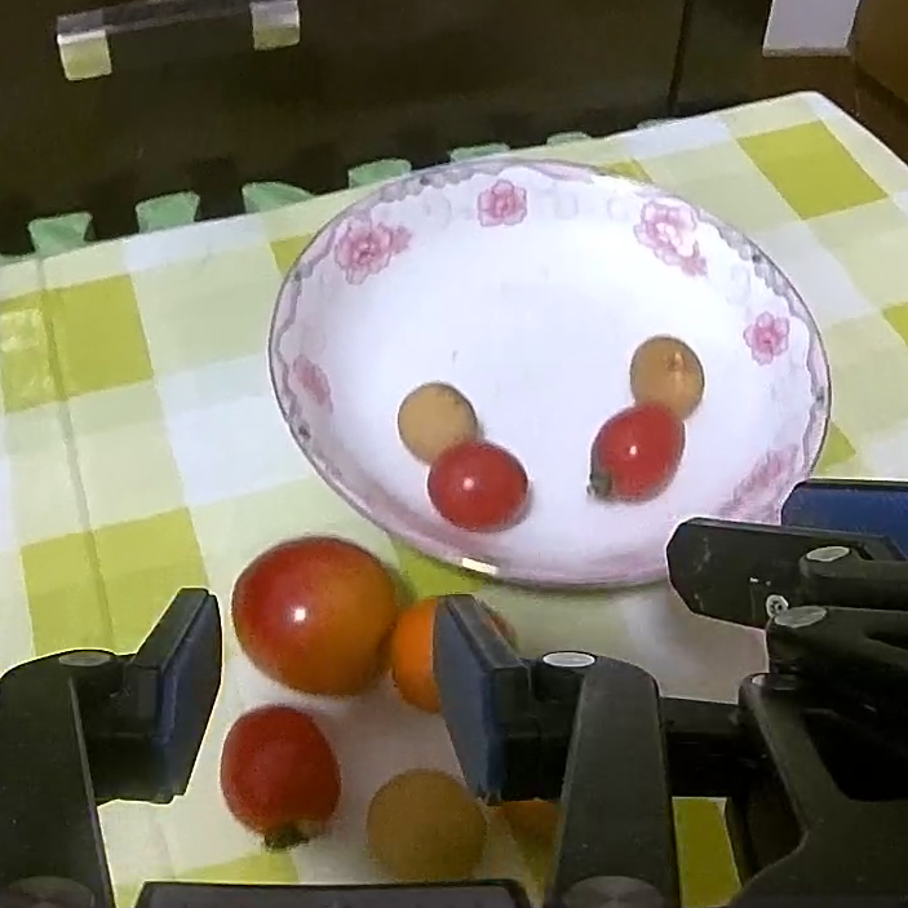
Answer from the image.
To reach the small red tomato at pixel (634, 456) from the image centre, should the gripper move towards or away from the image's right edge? towards
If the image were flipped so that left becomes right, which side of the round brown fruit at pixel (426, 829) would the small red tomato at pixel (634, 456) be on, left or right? left
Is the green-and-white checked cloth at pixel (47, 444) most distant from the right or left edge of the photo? right
